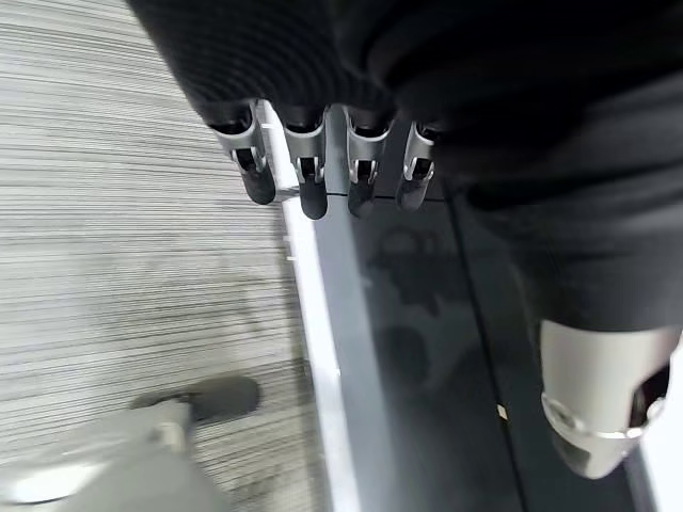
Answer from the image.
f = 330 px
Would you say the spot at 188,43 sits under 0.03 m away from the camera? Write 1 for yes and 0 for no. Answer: 0
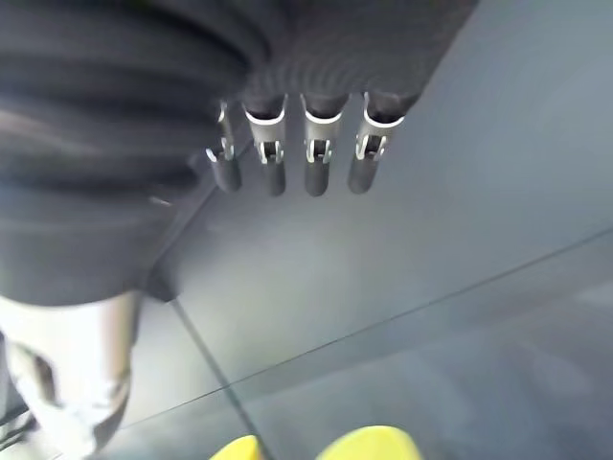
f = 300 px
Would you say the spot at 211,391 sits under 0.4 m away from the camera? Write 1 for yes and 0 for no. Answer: 0
